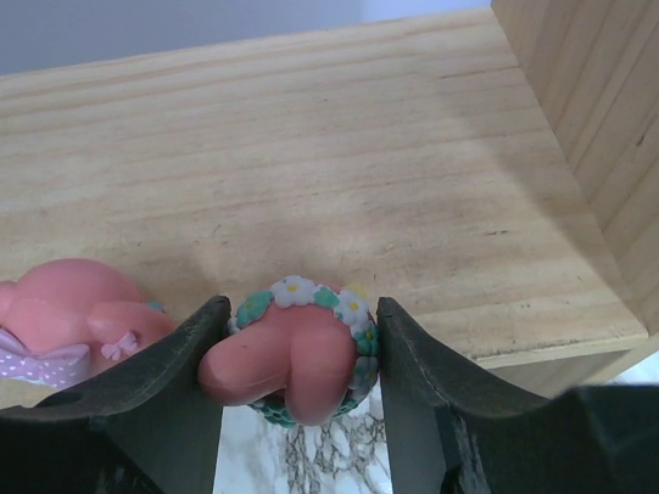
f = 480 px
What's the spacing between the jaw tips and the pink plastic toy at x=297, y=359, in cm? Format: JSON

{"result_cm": 4.1}

